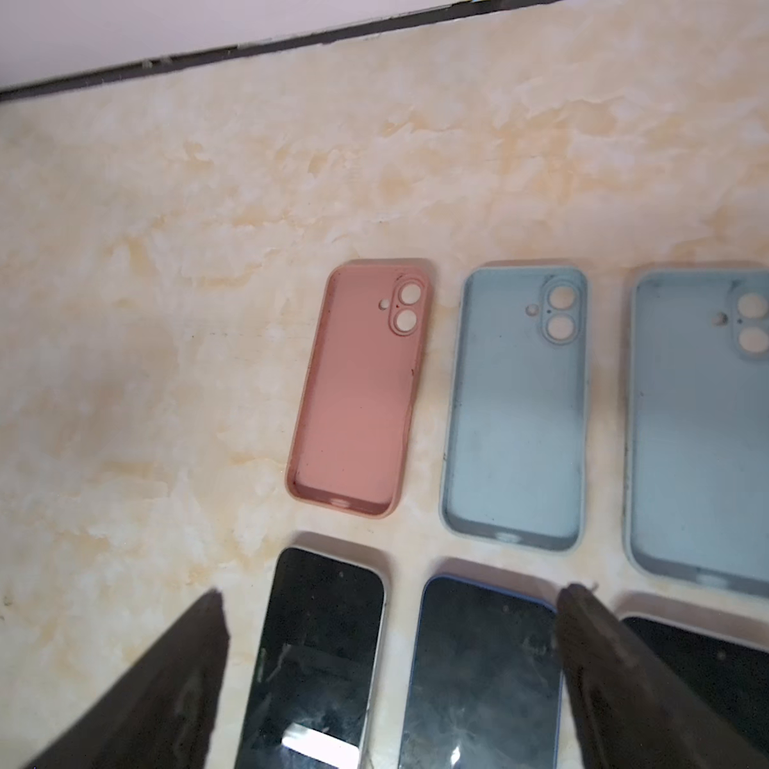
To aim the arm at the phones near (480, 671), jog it 42 mm to the right and 133 mm down.
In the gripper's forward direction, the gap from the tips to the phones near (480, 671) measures 67 mm.
